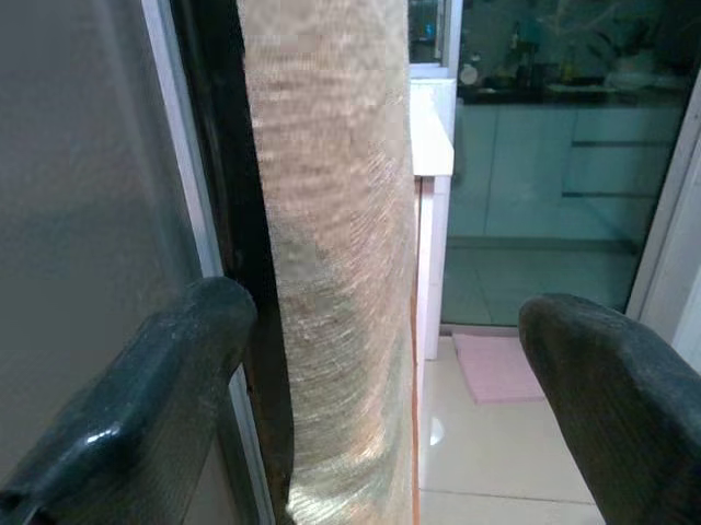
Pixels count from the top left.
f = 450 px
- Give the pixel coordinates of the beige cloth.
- <328, 252>
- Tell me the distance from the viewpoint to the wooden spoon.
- I'd need a view that shows the wooden spoon, and this one doesn't.
